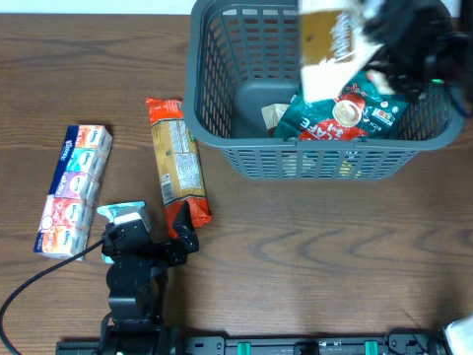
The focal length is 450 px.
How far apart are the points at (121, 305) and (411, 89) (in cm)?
45.9
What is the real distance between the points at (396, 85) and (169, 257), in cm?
44.5
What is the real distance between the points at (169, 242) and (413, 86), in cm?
42.6
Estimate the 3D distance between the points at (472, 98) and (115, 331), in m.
0.56
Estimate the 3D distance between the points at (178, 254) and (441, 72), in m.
0.48
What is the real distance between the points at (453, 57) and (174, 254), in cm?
50.3
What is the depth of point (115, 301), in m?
0.57
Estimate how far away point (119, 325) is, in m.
0.62
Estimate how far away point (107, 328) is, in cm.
62.9
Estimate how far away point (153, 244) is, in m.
0.70
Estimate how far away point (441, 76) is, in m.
0.52
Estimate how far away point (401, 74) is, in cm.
54.5
